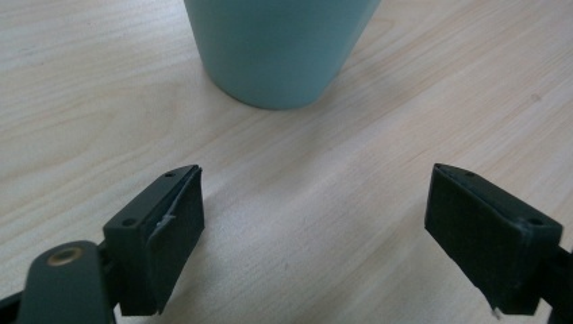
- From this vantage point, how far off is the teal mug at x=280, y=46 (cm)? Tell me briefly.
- 10.1 centimetres from the camera.
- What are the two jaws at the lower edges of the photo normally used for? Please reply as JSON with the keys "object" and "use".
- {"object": "gripper jaws", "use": "grasping and holding objects"}
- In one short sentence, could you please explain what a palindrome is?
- A palindrome is a word or phrase that reads the same forwards and backwards.
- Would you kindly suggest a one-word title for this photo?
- Reaching
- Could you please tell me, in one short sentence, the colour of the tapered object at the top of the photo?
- The tapered object is teal.
